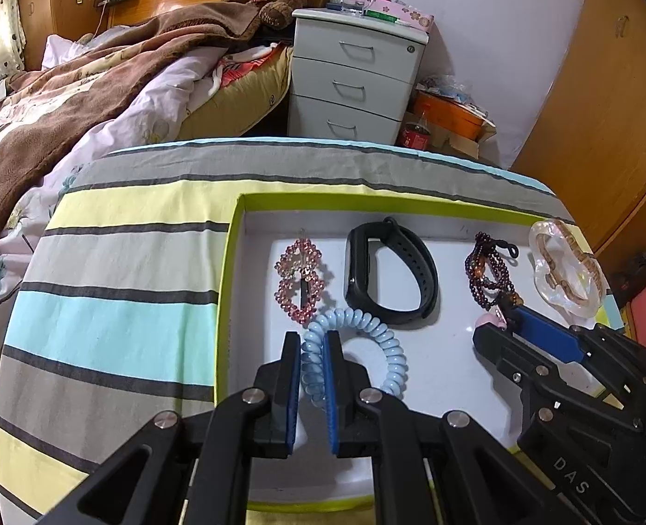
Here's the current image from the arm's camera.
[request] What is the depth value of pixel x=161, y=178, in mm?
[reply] Around 195 millimeters
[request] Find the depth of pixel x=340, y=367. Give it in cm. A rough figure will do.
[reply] Around 9 centimeters
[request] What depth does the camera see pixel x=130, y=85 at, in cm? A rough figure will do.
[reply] Around 43 centimeters
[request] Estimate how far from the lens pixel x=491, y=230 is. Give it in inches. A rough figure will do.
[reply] Around 8 inches
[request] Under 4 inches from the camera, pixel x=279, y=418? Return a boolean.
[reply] True
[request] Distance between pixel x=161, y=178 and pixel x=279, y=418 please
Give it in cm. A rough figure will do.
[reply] Around 20 centimeters
